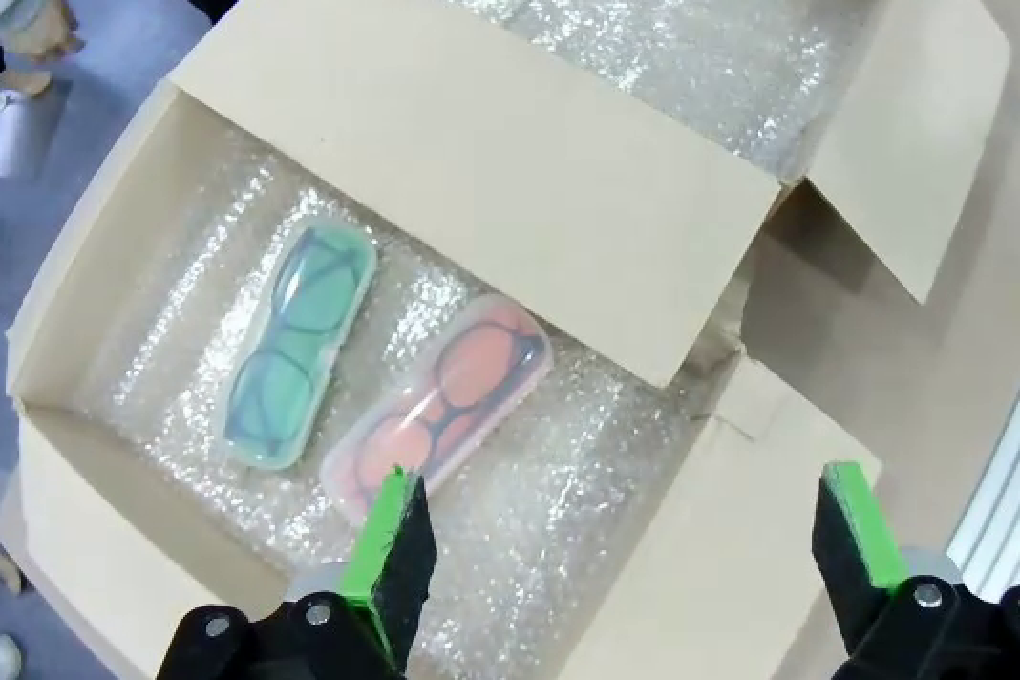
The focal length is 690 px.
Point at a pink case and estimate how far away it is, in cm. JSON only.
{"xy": [491, 354], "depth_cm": 42.7}
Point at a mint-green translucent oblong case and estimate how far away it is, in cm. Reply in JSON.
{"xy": [318, 287], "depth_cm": 41.0}
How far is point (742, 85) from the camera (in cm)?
47.2
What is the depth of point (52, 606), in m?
0.367
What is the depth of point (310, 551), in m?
0.391
